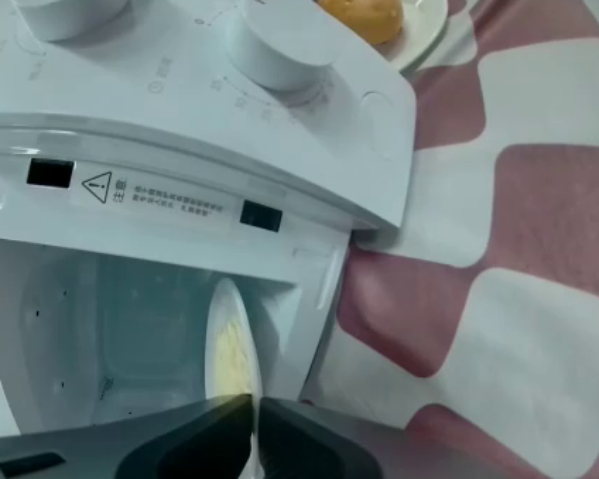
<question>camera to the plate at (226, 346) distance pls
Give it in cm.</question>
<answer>14 centimeters</answer>
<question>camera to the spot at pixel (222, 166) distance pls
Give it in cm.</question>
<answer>8 centimeters</answer>
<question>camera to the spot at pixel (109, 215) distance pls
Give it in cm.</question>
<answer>7 centimeters</answer>
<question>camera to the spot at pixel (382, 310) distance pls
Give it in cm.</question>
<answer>13 centimeters</answer>
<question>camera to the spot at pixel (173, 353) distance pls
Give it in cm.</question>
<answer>30 centimeters</answer>
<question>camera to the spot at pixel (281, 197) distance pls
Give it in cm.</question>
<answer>10 centimeters</answer>
